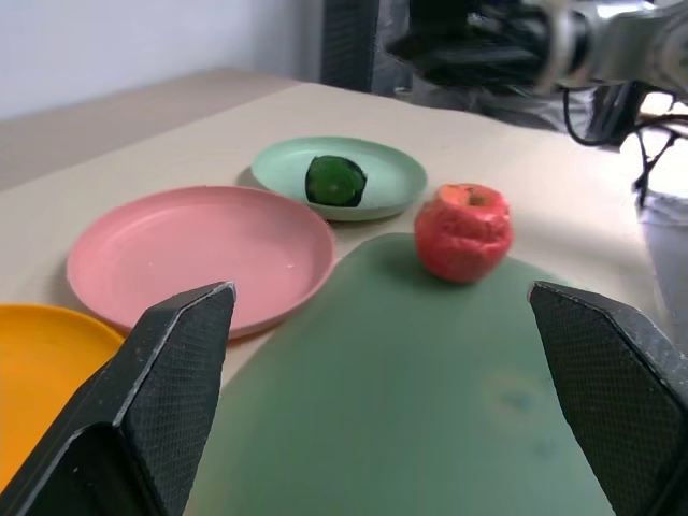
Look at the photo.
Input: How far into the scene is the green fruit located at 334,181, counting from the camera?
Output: I'd estimate 15.1 in.
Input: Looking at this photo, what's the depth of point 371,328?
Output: About 11.6 in from the camera.
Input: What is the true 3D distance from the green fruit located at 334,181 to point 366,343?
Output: ~6.4 in
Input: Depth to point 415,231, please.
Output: 13.3 in, roughly.
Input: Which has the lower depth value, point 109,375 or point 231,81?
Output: Point 109,375 is the nearer one.
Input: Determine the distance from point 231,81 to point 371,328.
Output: It's about 28.0 in.
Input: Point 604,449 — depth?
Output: 2.8 in.
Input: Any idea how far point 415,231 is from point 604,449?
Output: Roughly 10.7 in in a straight line.
